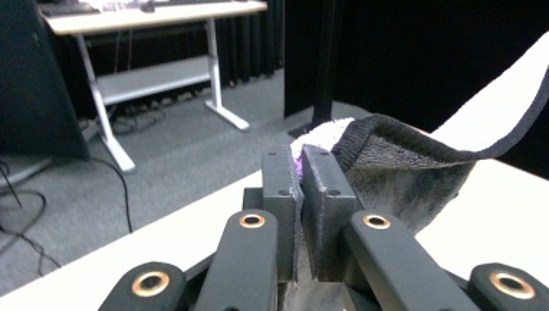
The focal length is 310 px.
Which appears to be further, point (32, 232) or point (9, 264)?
point (32, 232)

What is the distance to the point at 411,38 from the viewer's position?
125.4 centimetres

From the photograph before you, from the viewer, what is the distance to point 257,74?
292.3cm

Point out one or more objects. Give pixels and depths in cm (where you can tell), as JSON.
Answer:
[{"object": "light table", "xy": [509, 208], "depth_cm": 46.9}, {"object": "cloth", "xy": [407, 167]}, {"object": "white-legged desk", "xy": [157, 13], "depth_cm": 157.9}]

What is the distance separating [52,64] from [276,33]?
2026mm

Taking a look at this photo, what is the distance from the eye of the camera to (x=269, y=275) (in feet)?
0.181

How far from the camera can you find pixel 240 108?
236.2 cm

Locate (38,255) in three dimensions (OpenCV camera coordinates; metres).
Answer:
(-0.945, 0.400, 1.215)

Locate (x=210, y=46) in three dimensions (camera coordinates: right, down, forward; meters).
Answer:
(-0.430, -0.731, 2.065)

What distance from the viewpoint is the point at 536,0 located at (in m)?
0.917

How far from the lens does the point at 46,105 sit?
1370 millimetres

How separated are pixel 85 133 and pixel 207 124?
0.769m

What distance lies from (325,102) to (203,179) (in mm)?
771

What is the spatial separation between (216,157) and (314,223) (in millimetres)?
1762

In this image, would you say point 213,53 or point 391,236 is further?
point 213,53

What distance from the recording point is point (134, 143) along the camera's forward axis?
1932 mm

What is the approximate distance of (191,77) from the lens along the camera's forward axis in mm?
2216

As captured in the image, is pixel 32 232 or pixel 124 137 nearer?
pixel 32 232
